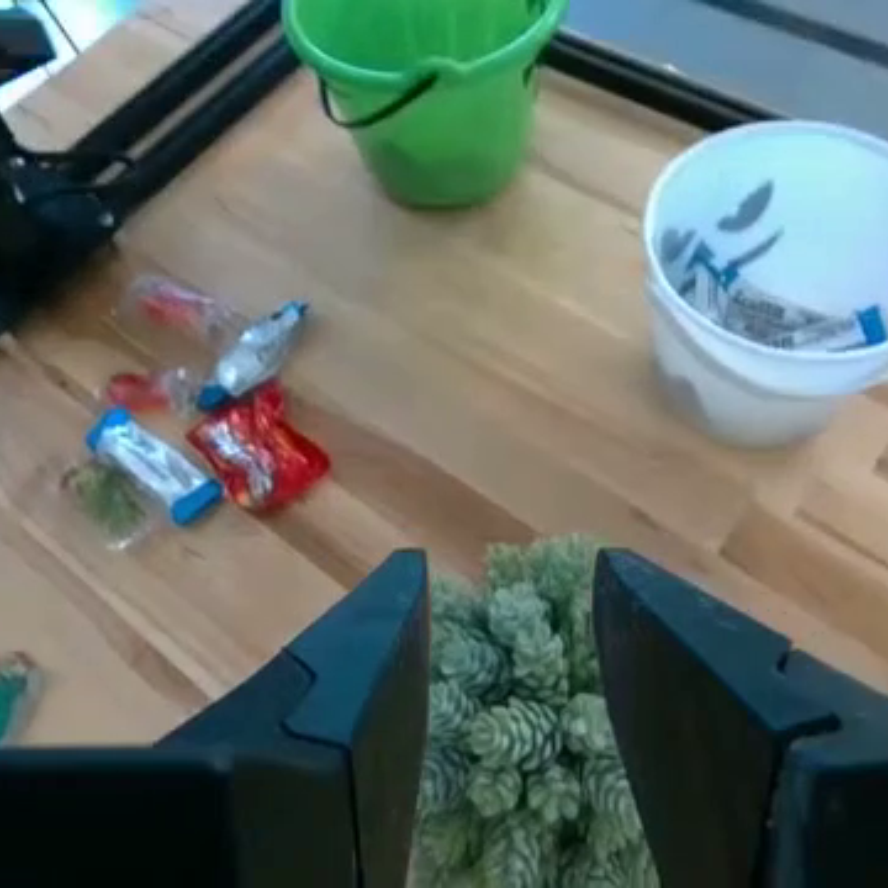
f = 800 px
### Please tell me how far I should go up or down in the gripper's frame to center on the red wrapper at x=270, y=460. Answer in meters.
0.117 meters down

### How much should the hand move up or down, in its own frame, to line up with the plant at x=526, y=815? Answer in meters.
0.155 meters down

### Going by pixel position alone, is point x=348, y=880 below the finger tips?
Yes

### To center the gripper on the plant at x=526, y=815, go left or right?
Right

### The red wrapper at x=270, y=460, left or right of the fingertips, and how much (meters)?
0.114 meters to the left

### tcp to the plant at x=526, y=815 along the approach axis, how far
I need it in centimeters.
Approx. 11.1 centimeters

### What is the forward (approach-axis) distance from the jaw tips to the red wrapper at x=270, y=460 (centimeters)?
Approx. 33.8 centimeters

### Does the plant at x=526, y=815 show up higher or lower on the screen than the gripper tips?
Lower

